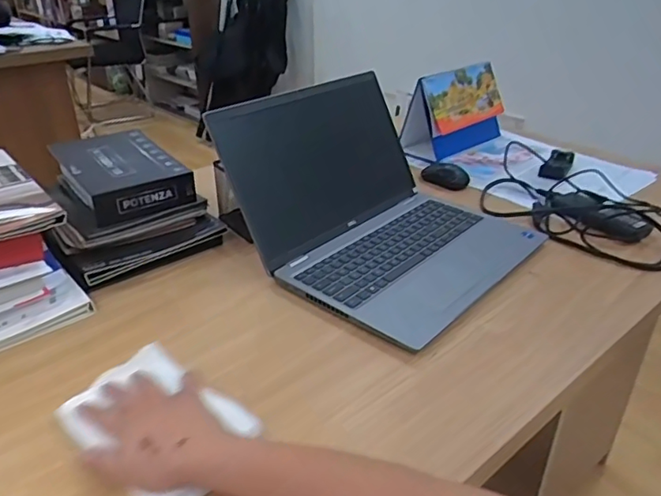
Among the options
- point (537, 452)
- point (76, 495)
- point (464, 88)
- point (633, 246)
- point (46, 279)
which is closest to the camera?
point (76, 495)

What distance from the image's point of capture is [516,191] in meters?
0.992

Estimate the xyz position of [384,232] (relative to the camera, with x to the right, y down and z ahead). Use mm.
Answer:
(80, -23, 824)

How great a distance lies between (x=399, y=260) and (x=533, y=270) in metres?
0.195

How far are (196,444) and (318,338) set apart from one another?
24.9 cm

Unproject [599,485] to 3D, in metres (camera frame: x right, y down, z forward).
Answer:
(0.675, 0.595, 1.394)

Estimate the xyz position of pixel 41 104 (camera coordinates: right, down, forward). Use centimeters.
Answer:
(-113.8, -56.4, 219.2)

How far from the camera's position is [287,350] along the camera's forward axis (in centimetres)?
68.8

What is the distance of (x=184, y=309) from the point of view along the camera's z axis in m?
0.721

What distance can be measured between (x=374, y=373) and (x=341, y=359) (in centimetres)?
4.5

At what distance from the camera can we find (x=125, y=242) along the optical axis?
786 millimetres

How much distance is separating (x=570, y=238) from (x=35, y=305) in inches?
29.02

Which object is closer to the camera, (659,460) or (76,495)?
(76,495)

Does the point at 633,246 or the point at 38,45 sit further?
the point at 38,45

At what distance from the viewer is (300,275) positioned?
72.4 centimetres

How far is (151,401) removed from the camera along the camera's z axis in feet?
1.698

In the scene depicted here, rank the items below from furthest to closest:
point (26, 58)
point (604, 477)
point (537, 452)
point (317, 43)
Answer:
point (317, 43)
point (26, 58)
point (604, 477)
point (537, 452)

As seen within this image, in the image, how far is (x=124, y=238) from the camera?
0.769 metres

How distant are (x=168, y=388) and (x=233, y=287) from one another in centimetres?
21.5

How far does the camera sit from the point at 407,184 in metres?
0.961

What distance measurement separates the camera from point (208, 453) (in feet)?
1.430

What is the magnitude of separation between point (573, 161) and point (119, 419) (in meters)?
0.898

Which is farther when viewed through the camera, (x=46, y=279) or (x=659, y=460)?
(x=659, y=460)
